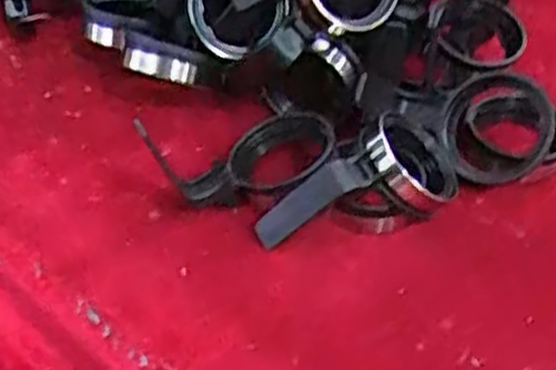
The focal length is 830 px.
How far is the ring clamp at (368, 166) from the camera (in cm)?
52.6
